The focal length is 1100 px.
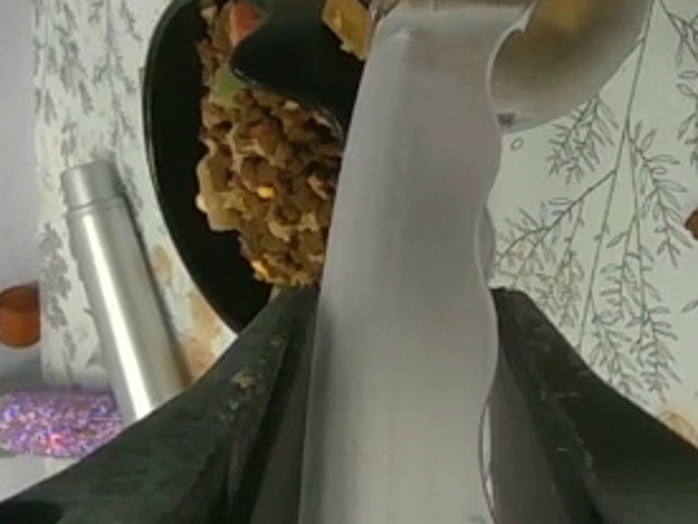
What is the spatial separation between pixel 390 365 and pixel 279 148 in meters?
0.212

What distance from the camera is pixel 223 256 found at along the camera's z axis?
412mm

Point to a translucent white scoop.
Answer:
(441,143)

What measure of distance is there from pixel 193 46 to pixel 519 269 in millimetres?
141

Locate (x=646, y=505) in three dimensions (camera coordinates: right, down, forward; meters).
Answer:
(0.021, 0.017, 0.077)

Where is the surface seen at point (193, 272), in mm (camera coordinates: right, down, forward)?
(-57, 3, 412)

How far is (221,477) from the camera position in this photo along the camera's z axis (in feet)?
0.281

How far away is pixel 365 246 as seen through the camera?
0.139m

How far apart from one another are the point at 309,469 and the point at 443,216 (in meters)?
0.038

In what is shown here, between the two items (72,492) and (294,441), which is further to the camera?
(294,441)

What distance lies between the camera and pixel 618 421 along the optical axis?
97 millimetres

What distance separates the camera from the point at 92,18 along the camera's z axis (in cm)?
53.8

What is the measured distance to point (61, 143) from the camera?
2.010 ft

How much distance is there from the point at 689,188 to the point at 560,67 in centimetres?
13.0

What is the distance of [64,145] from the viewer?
61.0cm

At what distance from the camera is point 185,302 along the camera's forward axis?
0.550 meters
